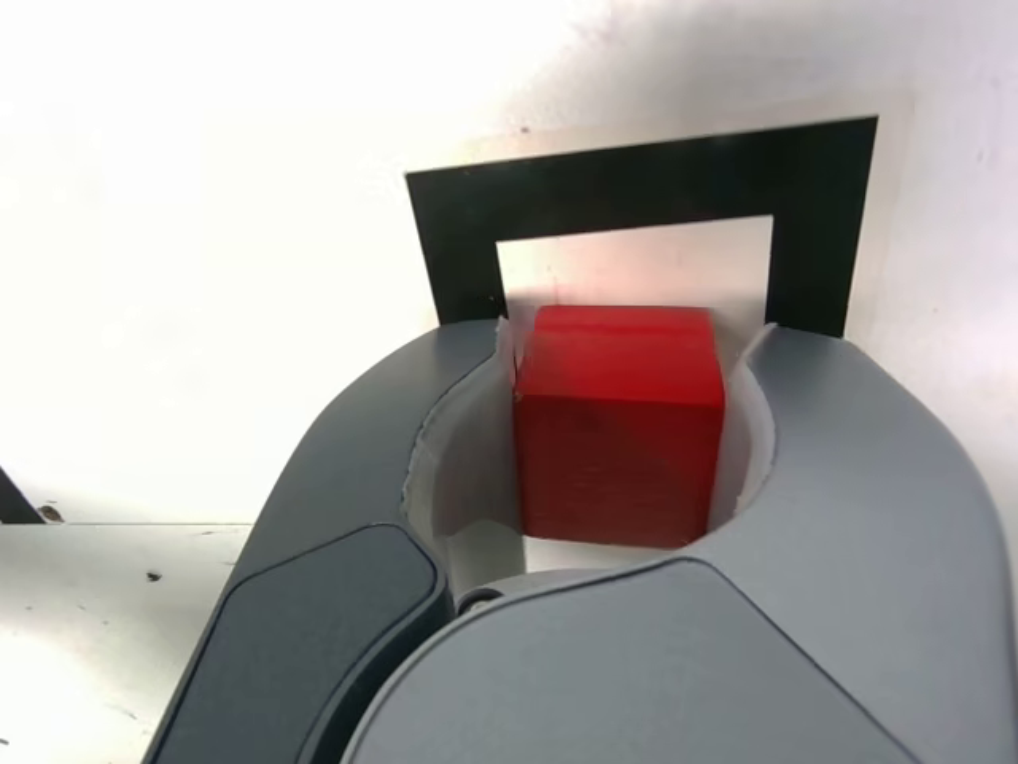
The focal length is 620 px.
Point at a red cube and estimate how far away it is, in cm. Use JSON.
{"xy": [621, 389], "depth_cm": 11.9}
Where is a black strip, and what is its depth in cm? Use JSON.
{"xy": [804, 175], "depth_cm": 12.8}
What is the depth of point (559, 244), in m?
0.143
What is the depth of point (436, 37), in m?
0.122
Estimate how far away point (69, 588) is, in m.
0.252
